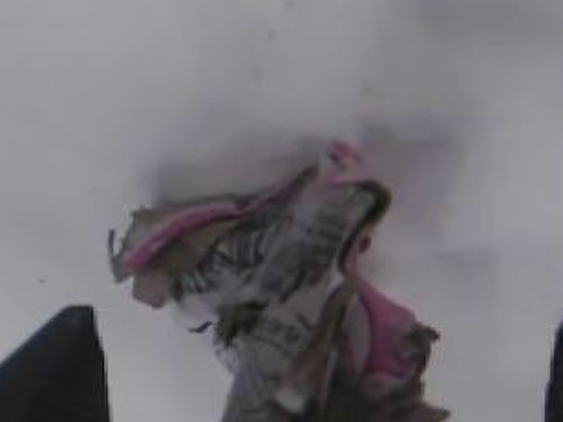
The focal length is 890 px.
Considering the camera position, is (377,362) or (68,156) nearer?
(377,362)

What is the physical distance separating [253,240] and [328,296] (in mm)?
29

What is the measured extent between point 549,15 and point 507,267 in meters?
0.043

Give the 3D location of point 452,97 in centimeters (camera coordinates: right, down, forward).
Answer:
(2.6, -1.7, 13.6)

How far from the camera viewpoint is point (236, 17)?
0.438ft

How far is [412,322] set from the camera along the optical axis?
4.94 inches

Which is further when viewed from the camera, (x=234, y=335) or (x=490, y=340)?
(x=490, y=340)

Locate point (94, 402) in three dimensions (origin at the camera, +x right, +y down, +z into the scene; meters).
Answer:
(-0.023, 0.024, 0.116)

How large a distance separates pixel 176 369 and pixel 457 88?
7.0 cm

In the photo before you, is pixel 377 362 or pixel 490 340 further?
pixel 490 340

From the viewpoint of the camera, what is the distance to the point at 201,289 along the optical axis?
14.0cm

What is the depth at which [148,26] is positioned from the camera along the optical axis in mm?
135

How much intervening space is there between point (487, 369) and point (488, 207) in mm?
31

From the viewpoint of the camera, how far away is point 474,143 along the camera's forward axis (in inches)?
5.47

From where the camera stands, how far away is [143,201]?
0.148 m

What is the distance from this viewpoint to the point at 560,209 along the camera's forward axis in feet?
0.468

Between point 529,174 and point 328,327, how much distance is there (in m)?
0.050

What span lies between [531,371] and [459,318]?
0.65 inches

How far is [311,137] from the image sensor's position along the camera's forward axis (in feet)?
0.462

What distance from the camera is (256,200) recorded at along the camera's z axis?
0.462 feet

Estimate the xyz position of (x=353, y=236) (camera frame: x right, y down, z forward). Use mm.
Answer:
(9, 3, 111)
